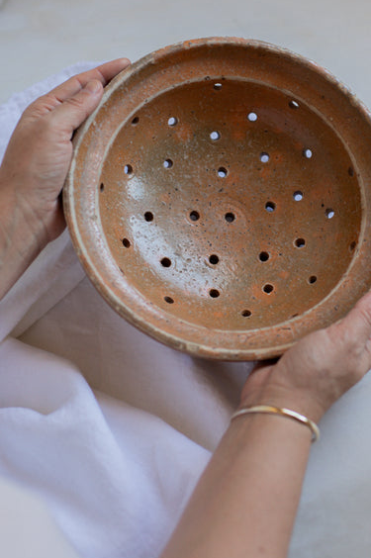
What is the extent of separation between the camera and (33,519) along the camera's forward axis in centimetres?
50

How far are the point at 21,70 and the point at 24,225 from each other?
11.8 inches

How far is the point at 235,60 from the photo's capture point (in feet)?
2.28

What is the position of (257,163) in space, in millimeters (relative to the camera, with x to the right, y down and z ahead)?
(82, -131, 759)

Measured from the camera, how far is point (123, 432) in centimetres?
71

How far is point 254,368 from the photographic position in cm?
68

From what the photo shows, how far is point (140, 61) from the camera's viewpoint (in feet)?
2.20

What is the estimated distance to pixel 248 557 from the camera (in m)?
0.55

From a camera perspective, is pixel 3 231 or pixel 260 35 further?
pixel 260 35

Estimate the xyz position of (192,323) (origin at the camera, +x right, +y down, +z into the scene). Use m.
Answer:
(0.01, 0.04, 0.68)

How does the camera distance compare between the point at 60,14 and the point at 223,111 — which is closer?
the point at 223,111

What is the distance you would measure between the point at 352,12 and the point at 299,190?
0.28m

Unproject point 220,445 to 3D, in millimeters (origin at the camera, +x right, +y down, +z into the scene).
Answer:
(33, 155, 642)

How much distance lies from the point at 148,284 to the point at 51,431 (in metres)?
0.17

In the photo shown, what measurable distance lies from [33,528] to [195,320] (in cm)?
27

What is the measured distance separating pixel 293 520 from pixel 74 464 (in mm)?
220

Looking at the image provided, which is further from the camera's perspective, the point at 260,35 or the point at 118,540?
the point at 260,35

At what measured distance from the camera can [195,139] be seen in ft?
2.49

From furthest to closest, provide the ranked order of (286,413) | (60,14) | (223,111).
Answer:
(60,14) → (223,111) → (286,413)

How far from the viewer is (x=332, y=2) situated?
855mm

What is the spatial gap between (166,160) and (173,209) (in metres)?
0.06

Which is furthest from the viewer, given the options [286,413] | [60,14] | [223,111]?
[60,14]

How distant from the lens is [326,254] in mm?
708
